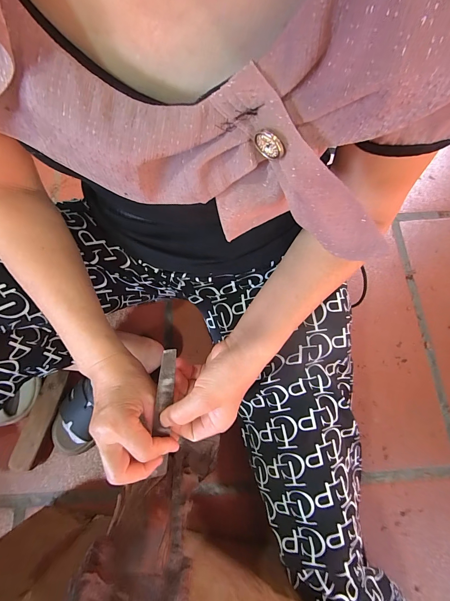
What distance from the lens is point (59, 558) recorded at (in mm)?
383

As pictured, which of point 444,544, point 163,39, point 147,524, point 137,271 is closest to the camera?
point 163,39

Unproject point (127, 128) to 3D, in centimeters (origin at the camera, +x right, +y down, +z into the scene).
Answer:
(-4.9, -8.6, 14.6)

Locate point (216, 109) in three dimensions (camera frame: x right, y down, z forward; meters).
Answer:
(-0.004, -0.094, 0.143)

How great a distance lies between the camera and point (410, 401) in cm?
55.1

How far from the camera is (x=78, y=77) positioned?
0.136 m

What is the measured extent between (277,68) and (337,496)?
426 mm

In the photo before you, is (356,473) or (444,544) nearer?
(356,473)

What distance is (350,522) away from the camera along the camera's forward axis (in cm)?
35.0

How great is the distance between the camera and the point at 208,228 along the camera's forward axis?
296 mm

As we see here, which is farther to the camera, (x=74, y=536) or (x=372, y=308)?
(x=372, y=308)

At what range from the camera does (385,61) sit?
0.352 feet

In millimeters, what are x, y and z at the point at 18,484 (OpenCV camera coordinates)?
(-358, 318, 507)

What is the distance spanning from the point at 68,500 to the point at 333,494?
442 mm

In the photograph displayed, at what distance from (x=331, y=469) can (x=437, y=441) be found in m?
0.300

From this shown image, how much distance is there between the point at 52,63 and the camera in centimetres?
13.2

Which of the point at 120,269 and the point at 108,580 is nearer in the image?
the point at 108,580

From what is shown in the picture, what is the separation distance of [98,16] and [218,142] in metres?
0.074

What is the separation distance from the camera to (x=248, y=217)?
0.702ft

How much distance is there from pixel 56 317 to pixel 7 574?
323 millimetres

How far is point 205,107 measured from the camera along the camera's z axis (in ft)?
0.468

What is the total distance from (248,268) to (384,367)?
1.309 feet

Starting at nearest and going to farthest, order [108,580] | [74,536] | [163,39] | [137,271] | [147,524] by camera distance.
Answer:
[163,39] → [108,580] → [147,524] → [137,271] → [74,536]
